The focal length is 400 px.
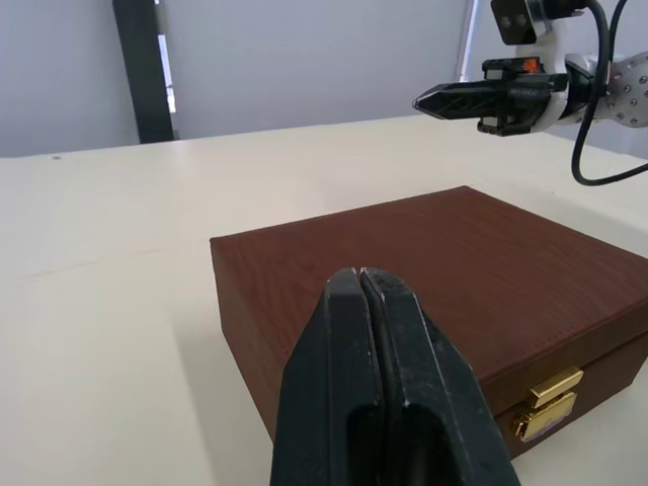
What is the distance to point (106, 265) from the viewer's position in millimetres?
360

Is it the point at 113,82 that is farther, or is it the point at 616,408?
the point at 113,82

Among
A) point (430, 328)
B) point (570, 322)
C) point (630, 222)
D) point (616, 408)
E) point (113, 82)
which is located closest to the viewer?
point (430, 328)

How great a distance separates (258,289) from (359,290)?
0.139m

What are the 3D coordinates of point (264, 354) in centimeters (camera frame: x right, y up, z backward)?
(-2.7, -5.2, -18.6)

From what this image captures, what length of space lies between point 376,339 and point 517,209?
264mm

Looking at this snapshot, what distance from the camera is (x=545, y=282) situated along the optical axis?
0.208 meters

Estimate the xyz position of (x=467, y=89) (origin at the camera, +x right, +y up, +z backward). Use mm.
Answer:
(112, 120, -311)

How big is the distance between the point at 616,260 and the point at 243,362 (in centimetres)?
22.4

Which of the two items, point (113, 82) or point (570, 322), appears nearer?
point (570, 322)

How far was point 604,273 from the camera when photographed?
215 mm

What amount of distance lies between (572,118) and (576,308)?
0.231m

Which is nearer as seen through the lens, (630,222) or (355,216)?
(355,216)

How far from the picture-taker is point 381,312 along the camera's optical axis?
72 mm

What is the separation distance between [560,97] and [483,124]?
59mm

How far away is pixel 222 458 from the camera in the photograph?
0.205m

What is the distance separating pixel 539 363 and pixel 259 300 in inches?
5.11

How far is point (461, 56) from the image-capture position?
1169mm

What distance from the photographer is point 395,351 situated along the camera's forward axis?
6.4 cm

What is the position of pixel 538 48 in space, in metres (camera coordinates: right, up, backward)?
(0.169, 0.154, -0.311)

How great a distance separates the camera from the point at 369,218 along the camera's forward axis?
0.923 ft

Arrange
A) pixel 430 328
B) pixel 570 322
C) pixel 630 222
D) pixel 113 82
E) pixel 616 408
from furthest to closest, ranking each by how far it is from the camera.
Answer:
1. pixel 113 82
2. pixel 630 222
3. pixel 616 408
4. pixel 570 322
5. pixel 430 328

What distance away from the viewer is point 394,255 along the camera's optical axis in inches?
9.26
